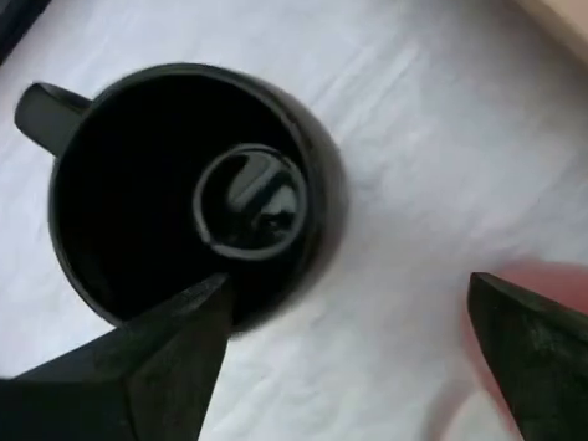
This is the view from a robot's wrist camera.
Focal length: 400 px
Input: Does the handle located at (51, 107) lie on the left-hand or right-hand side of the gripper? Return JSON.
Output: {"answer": "left"}
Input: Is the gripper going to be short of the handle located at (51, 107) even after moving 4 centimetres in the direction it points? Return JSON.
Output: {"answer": true}
